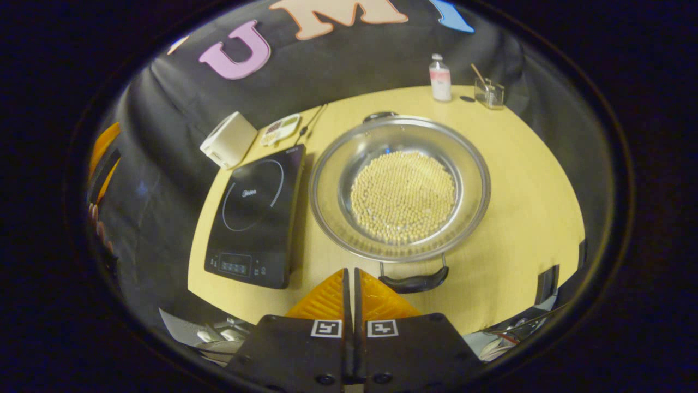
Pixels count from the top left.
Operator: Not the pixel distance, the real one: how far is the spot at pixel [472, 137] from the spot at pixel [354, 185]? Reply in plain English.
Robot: The distance from the spot at pixel [472, 137] to the spot at pixel [354, 185] is 12.2 in.
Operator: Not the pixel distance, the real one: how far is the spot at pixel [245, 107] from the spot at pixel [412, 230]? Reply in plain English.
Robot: The distance from the spot at pixel [245, 107] to the spot at pixel [412, 230] is 29.1 in.
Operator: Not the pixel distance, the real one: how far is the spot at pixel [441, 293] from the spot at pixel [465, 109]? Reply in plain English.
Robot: The distance from the spot at pixel [441, 293] to the spot at pixel [465, 109] is 20.7 in.
